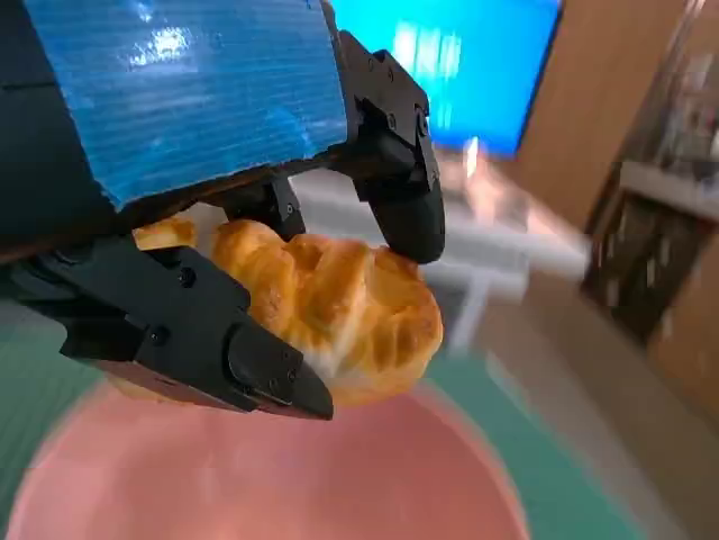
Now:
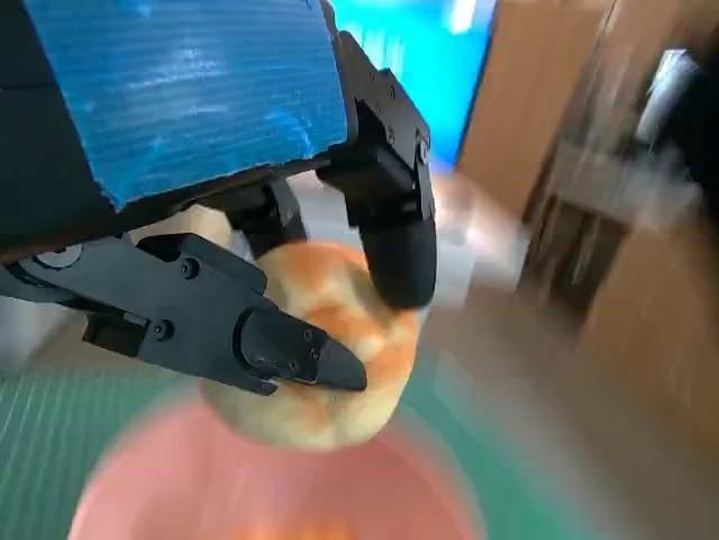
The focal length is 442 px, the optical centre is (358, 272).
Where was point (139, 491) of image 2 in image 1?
[134, 427]
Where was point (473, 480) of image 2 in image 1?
[525, 473]
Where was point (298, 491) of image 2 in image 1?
[318, 455]
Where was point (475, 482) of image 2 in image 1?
[528, 475]
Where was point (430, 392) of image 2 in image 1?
[479, 375]
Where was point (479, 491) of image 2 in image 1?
[531, 485]
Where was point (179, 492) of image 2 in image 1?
[182, 438]
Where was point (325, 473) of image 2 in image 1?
[350, 438]
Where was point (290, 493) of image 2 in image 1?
[309, 457]
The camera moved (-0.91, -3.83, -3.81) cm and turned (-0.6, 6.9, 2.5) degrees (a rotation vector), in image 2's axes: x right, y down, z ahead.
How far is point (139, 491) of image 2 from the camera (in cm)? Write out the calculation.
Same point in image 1: (134, 427)
Lens distortion: small
Without the rotation = (134, 427) rotated by (0.6, -6.9, -2.5) degrees = (71, 444)
Shift in x = 71 − 139 = -68 px
Pixels from centre = 71 − 358 = -287 px
Depth = (focal length × move right − pixels from centre × move ahead) ÷ shift = (442 × (-0.91) − (-287) × (-3.81)) ÷ (-68) = (-402.22 − 1093.47) ÷ (-68) = -1495.69 ÷ (-68) = 22.0 cm
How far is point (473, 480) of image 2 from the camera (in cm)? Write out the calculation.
Same point in image 1: (525, 473)
Lens distortion: small
Without the rotation = (525, 473) rotated by (0.6, -6.9, -2.5) degrees = (474, 454)
Shift in y = 454 − 480 = -26 px
Pixels from centre = 454 − 272 = 182 px
Depth = (focal length × move down − pixels from centre × move ahead) ÷ shift = (442 × (-3.83) − 182 × (-3.81)) ÷ (-26) = (-1692.86 − (-693.42)) ÷ (-26) = -999.44 ÷ (-26) = 38.4 cm
